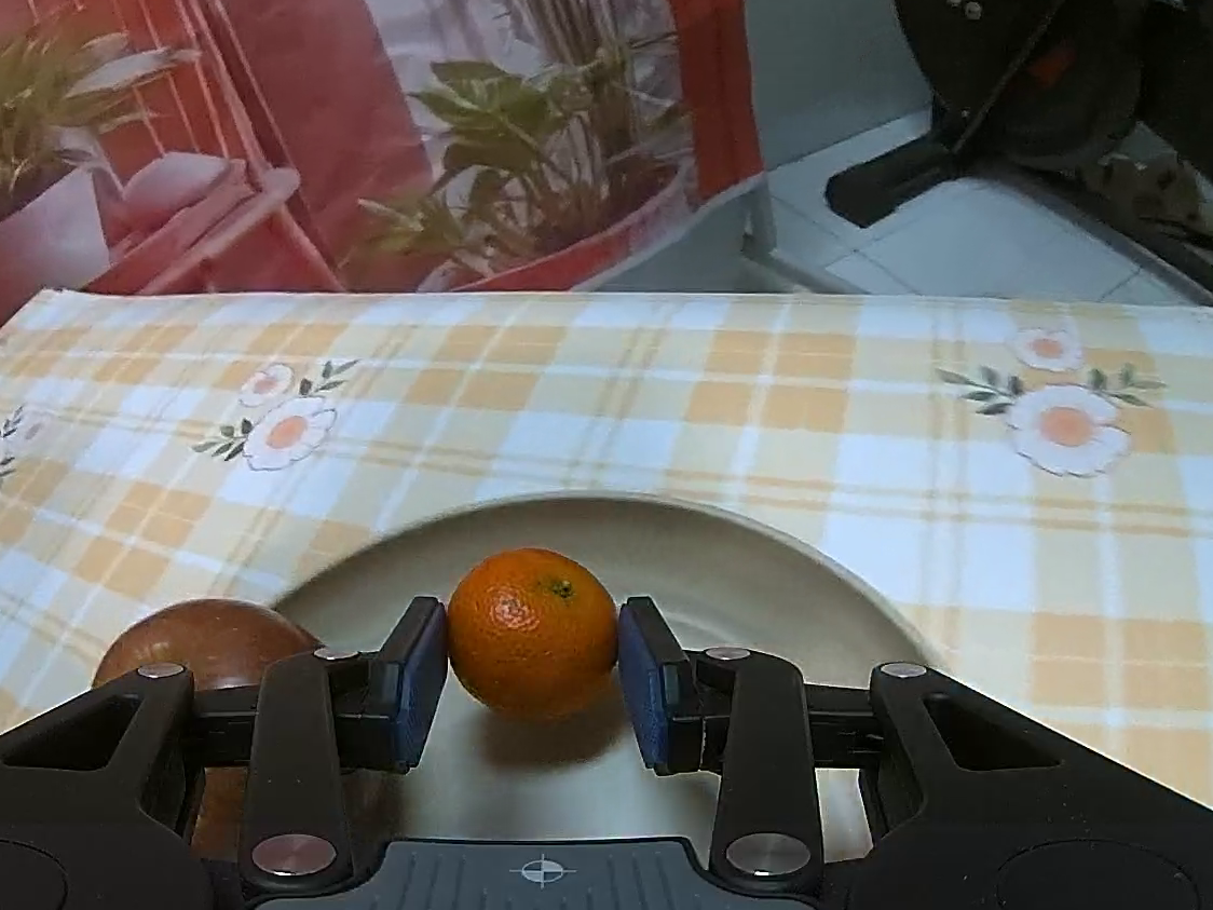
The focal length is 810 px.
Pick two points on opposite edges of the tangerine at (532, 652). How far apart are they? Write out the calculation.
True size: about 3.1 cm
Edges: (532, 547), (532, 721)
Size in pixels = 721 - 547 = 174 px
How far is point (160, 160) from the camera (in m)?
0.556
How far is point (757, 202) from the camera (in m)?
0.936
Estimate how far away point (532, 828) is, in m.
0.161
